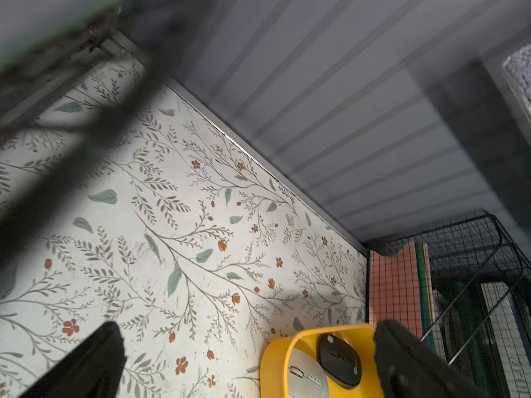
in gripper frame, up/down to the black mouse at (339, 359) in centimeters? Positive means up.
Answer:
-33.9
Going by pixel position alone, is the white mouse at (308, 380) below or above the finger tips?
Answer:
below
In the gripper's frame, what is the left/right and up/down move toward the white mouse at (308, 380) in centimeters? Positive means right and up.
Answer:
(8.4, -29.6)
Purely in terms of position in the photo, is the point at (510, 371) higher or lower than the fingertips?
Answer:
lower
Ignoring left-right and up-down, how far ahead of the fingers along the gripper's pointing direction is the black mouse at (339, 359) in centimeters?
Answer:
19.6
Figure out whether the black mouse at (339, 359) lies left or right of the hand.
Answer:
right
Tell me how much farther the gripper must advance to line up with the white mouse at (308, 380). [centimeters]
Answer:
14.3
